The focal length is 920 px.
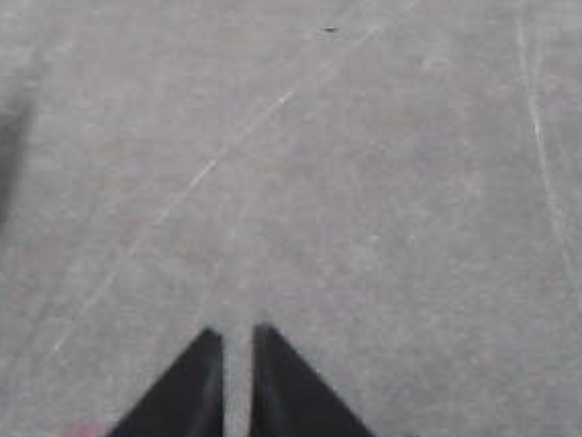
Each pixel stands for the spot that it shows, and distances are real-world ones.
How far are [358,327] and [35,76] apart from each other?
0.198 meters

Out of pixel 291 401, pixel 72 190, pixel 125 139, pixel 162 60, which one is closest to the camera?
pixel 291 401

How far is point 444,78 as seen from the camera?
16.27 inches

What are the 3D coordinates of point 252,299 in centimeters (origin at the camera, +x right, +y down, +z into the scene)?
(-1.3, 2.6, 30.0)

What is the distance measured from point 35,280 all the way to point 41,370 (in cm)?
3.9

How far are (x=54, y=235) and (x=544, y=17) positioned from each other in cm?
27.8

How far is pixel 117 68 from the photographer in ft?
1.345

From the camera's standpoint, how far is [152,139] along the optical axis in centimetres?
36.7

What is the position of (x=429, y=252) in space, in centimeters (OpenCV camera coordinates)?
(4.7, 1.1, 32.1)

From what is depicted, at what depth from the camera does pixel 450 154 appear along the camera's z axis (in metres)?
0.368

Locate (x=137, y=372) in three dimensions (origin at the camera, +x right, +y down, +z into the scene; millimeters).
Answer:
(-45, 45, 274)

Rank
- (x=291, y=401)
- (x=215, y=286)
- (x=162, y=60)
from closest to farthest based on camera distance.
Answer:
(x=291, y=401) < (x=215, y=286) < (x=162, y=60)

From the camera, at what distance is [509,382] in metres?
0.278

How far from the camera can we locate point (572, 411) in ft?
0.890

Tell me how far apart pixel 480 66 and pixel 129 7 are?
177 mm

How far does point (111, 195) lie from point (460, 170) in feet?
0.440

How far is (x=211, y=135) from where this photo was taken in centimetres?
37.0

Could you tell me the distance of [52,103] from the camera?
38.4 cm

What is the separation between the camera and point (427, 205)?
1.121 feet

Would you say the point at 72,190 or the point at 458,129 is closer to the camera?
the point at 72,190

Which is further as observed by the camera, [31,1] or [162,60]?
[31,1]

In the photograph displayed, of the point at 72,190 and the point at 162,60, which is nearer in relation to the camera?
the point at 72,190

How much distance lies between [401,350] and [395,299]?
0.073ft
